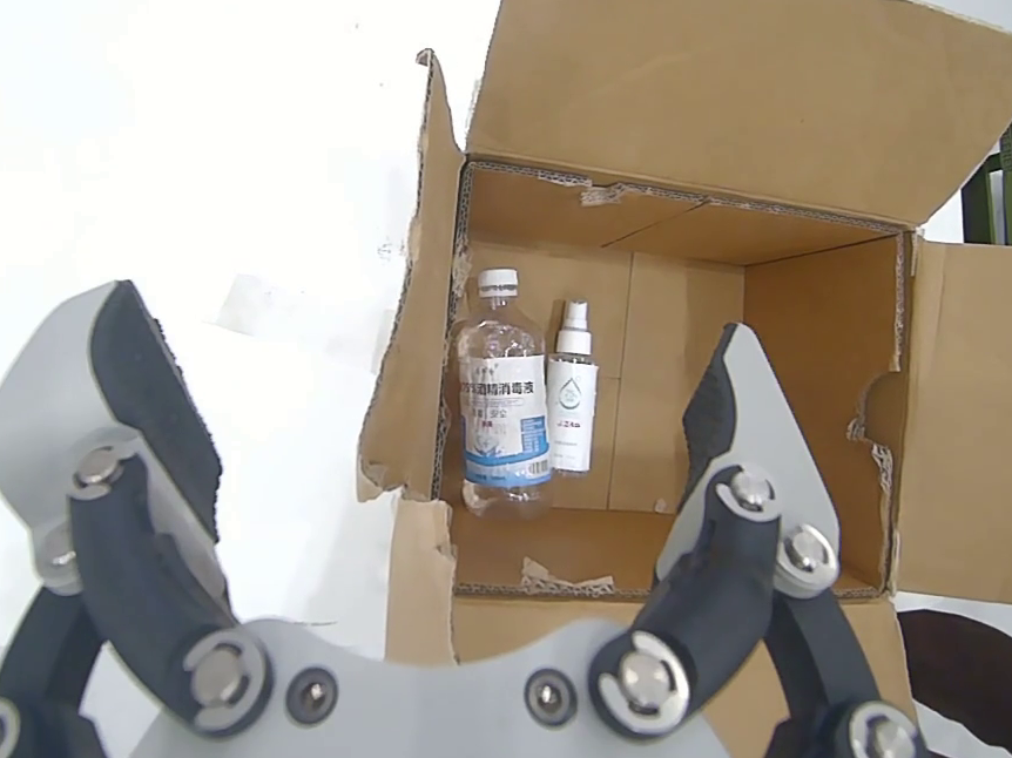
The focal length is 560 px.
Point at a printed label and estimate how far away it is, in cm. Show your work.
Position in the image: (506, 448)
Edges: (502, 358), (508, 486)
Size in the image = sqrt((508 - 502)^2 + (486 - 358)^2) = 128 px
True size: about 8.9 cm
Depth = focal length * true size / size in the image = 560 * 8.9 / 128 = 38.9 cm
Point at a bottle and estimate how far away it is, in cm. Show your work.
Position in the image: (500, 349)
Edges: (460, 394), (543, 390)
Size in the image = sqrt((543 - 460)^2 + (394 - 390)^2) = 83 px
True size: about 5.9 cm
Depth = focal length * true size / size in the image = 560 * 5.9 / 83 = 39.8 cm
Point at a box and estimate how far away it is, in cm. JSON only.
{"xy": [699, 139], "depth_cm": 30.3}
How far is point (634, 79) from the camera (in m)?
0.278
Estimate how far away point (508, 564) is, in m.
0.324
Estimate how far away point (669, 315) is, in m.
0.488
